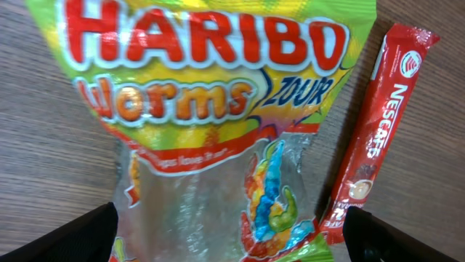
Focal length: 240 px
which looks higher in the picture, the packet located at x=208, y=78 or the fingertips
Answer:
The packet located at x=208, y=78
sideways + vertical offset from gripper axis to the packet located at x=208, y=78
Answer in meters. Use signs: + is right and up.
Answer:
(-0.007, 0.053)
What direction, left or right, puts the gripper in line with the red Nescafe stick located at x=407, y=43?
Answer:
right
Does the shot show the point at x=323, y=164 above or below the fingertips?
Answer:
Above
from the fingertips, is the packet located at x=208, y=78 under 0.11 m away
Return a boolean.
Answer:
True
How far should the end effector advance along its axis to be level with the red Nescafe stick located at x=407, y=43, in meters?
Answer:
0.072
